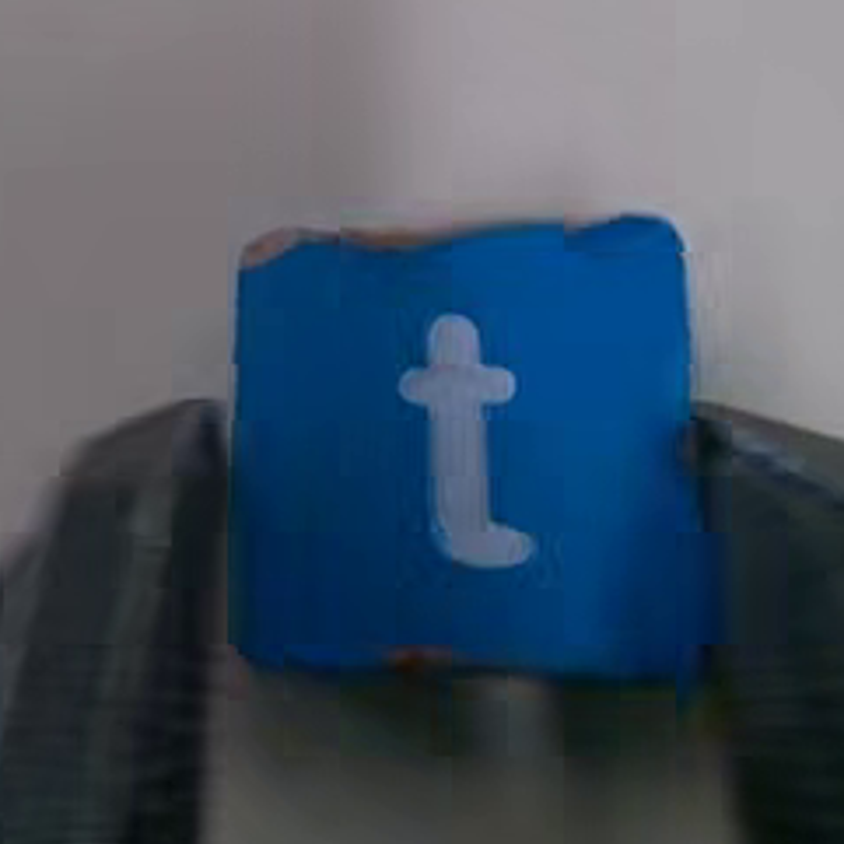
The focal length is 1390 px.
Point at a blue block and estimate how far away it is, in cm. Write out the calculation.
Position in the image: (464, 488)
Edges: (236, 466), (677, 449)
Apparent span = √((677 − 236)² + (466 − 449)²) = 441 px
Physical span ≈ 3.1 cm
Depth = focal length × physical span ÷ apparent span = 1390 × 3.1 ÷ 441 = 9.8 cm
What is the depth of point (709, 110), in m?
0.11
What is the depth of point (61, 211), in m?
0.11
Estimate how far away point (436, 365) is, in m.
0.10
